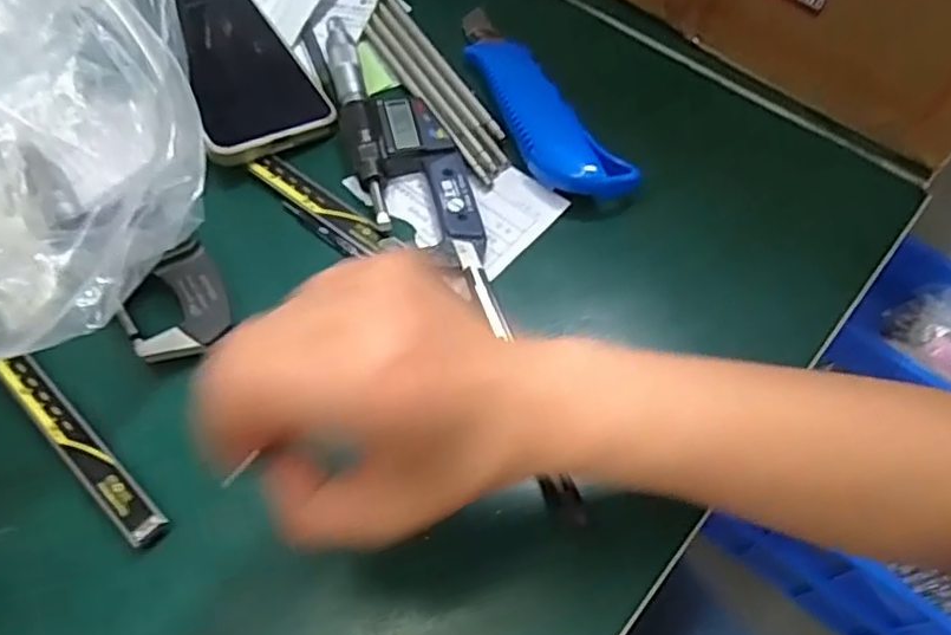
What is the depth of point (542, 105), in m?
0.387
